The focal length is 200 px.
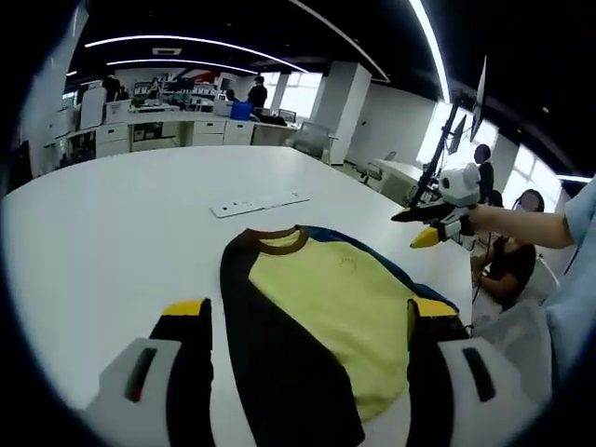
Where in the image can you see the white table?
(112, 233)

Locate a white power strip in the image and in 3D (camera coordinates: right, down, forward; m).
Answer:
[259, 203], at (-0.120, -0.039, 0.485)

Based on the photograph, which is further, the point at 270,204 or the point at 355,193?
the point at 355,193

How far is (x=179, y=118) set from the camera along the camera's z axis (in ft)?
5.40

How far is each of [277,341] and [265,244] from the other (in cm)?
18.5

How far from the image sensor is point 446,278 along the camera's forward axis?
41.9cm

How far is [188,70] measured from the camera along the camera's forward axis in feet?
12.91

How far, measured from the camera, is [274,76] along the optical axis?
17.424 ft

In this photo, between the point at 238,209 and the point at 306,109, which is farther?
the point at 306,109

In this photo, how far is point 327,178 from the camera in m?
0.83

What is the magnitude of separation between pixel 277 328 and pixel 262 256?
0.14 metres

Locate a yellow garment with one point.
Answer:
(326, 298)

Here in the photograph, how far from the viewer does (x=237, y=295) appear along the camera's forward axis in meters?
0.24

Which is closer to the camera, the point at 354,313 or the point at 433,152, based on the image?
the point at 354,313

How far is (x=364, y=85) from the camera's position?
372.5 centimetres

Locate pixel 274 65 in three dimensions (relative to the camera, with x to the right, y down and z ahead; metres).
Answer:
(-1.070, -5.023, 4.929)

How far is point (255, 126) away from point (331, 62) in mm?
3108

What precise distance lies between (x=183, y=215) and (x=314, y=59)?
5.41m

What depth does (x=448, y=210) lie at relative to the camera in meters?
0.31

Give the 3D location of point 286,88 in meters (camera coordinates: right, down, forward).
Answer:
(-0.648, -4.130, 5.184)
